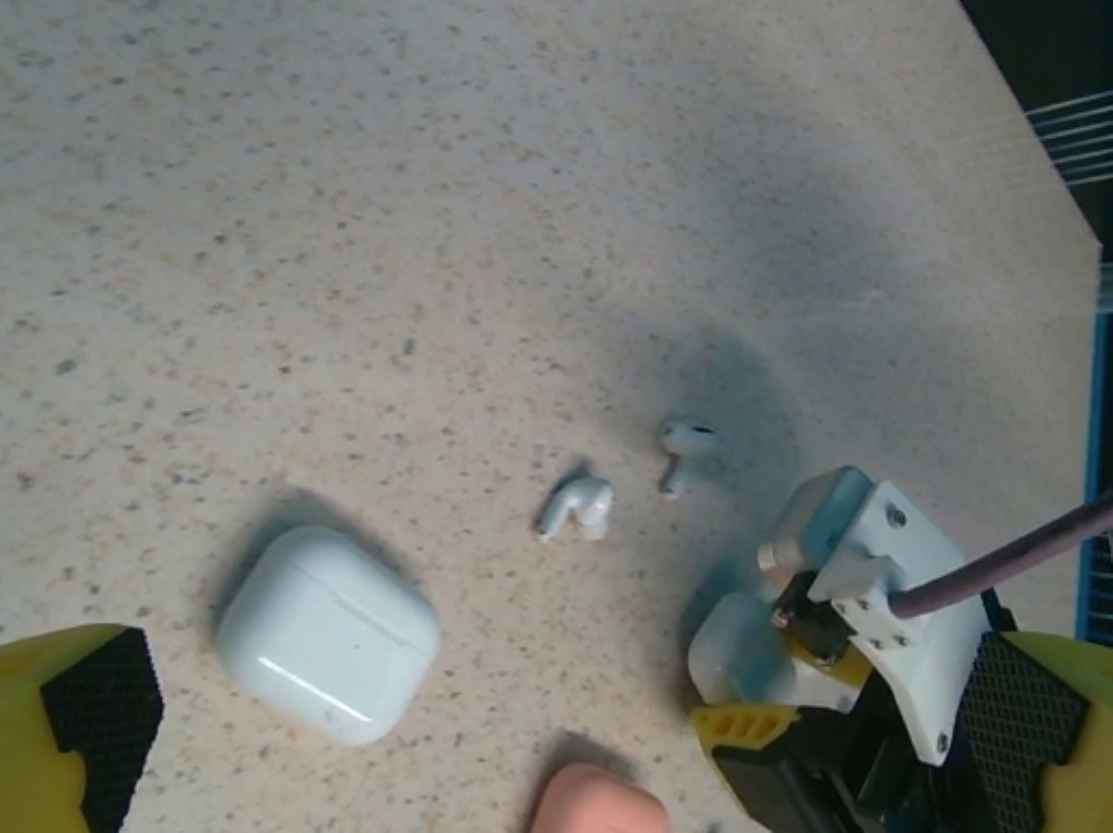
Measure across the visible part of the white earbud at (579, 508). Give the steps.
Actual size ≈ 2.3 cm
Opposite edges: (544, 508), (609, 508)
Size in pixels = 609 − 544 = 65 px
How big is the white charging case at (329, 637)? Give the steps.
Actual size ≈ 4.3 cm
Opposite edges: (283, 710), (378, 563)
Size in pixels = √((378 − 283)² + (710 − 563)²) = 175 px
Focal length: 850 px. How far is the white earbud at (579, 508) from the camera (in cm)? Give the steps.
Distance from the camera = focal length × actual size ÷ size in pixels = 850 × 2.3 ÷ 65 = 30.1 cm
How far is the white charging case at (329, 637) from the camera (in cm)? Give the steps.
Distance from the camera = focal length × actual size ÷ size in pixels = 850 × 4.3 ÷ 175 = 20.9 cm
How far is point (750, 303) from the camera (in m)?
0.388
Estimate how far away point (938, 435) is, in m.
0.530
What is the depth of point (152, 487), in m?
0.206
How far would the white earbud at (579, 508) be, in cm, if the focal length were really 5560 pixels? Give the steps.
Distance from the camera = focal length × actual size ÷ size in pixels = 5560 × 2.3 ÷ 65 = 196.7 cm
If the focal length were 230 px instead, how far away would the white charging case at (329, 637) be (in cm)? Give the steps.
Distance from the camera = focal length × actual size ÷ size in pixels = 230 × 4.3 ÷ 175 = 5.7 cm
